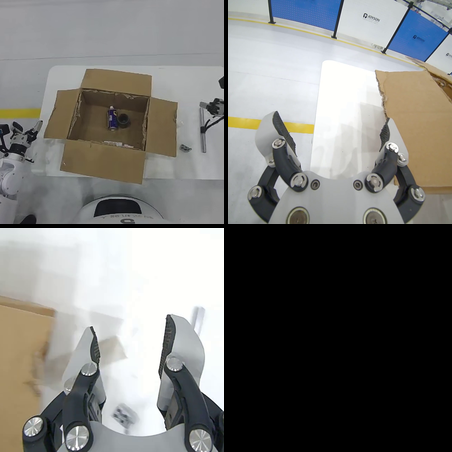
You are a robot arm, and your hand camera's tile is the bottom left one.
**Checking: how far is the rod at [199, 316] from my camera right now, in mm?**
262 mm

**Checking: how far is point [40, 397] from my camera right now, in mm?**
217 mm

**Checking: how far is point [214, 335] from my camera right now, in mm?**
254 mm

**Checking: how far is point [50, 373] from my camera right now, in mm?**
379 mm

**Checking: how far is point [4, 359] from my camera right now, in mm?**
223 mm

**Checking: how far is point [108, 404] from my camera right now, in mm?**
336 mm

